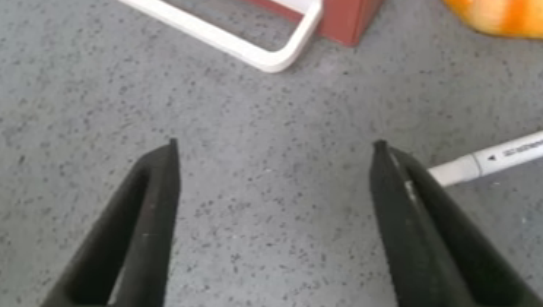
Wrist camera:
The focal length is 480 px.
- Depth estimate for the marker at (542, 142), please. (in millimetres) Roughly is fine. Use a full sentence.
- From the lens, the marker at (542, 142) is about 303 mm away.
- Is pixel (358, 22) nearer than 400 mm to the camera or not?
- Yes.
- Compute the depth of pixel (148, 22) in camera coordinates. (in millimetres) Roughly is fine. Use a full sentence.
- The z-distance from the camera to pixel (148, 22) is 361 mm.
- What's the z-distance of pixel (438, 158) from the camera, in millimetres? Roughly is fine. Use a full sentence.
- Pixel (438, 158) sits 319 mm from the camera.
